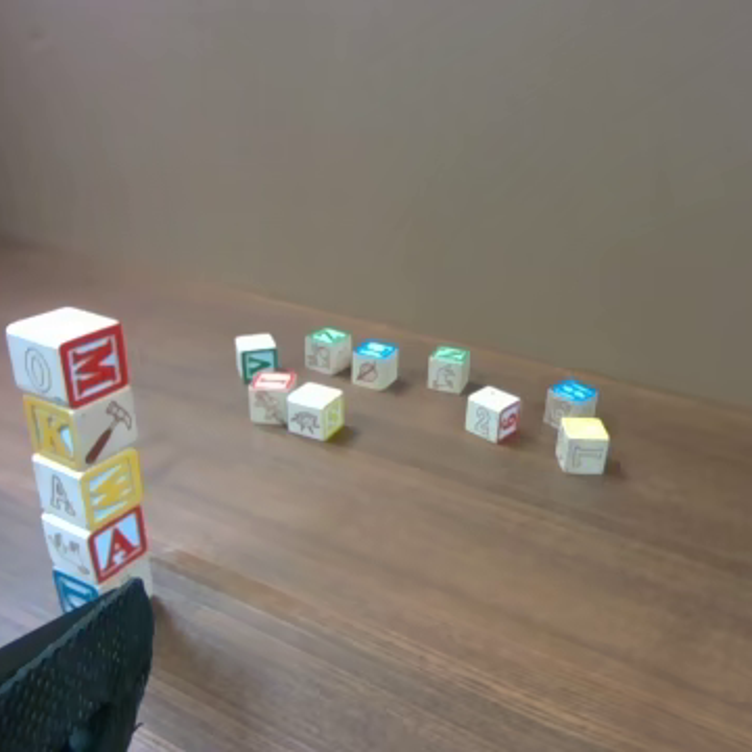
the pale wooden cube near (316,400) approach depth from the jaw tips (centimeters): 36.8
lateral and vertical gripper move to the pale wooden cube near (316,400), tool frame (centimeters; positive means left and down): 12.2, 15.0
